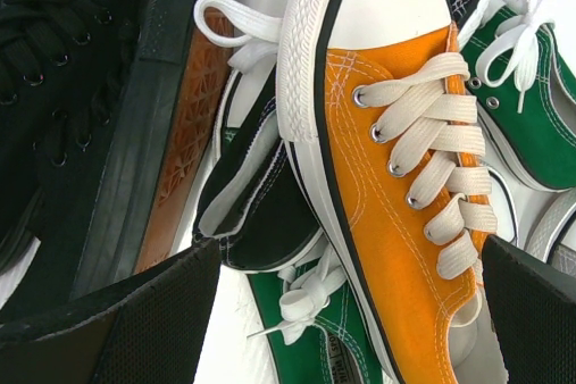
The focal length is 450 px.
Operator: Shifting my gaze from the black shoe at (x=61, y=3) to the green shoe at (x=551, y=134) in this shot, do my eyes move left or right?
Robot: right
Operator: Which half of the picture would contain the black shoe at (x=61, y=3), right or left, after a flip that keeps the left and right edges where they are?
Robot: left
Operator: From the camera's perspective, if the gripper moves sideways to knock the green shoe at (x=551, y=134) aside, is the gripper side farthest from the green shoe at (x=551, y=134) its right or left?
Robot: left
